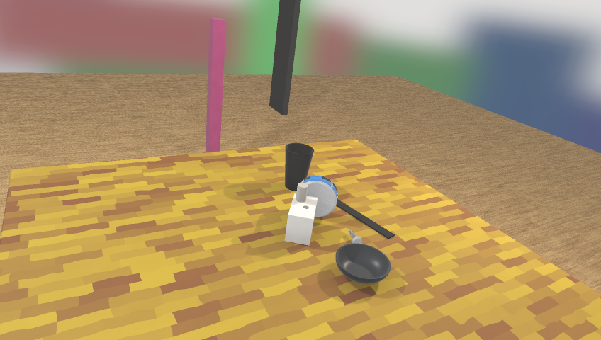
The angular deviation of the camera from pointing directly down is 65 degrees.
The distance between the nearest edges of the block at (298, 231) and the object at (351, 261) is 2.4 in.
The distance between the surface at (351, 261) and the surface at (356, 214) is 6.5 in.
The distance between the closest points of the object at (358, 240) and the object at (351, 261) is 1.2 in.
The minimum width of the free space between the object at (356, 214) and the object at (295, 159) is 2.8 in.
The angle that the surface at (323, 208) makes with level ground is 90 degrees.
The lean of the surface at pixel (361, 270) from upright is 90 degrees.
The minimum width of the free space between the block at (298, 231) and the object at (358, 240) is 2.8 in.
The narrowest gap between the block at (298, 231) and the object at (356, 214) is 3.5 in.
